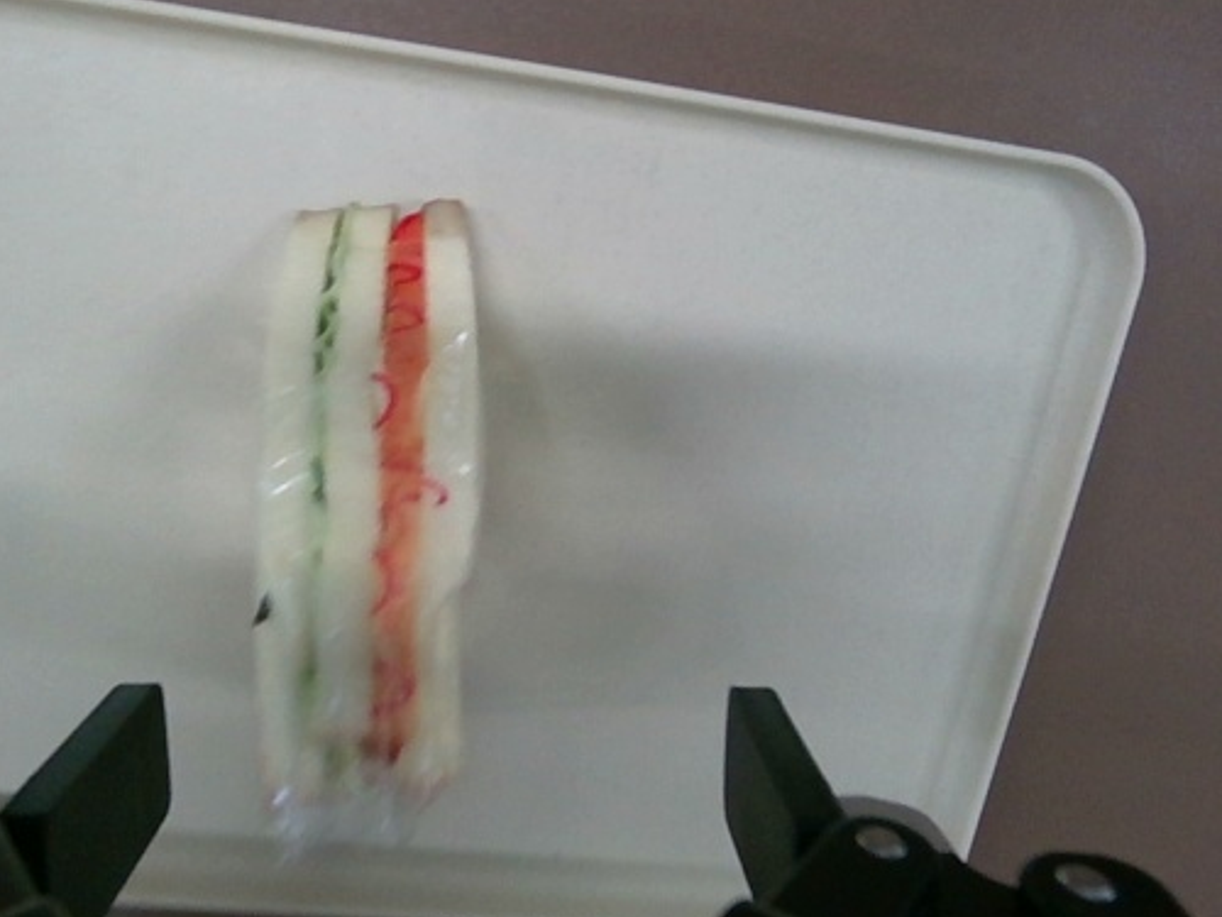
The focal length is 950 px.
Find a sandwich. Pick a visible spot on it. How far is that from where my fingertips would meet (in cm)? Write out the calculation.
Where the fingertips would meet: pixel (454, 700), depth ~ 16.3 cm
Sandwich: pixel (370, 507), depth ~ 19.3 cm
Forward = object depth - fingertip depth = 19.3 - 16.3 = 3.0 cm
Right of the fingertips ~ -1.9 cm
Down from the fingertips ~ -3.0 cm
Distance = sqrt(forward**2 + right**2 + down**2) = sqrt(3.0**2 + (-1.9)**2 + (-3.0)**2) = 4.6 cm
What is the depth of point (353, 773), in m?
0.185
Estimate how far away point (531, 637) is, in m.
0.295
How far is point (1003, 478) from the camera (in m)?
0.296
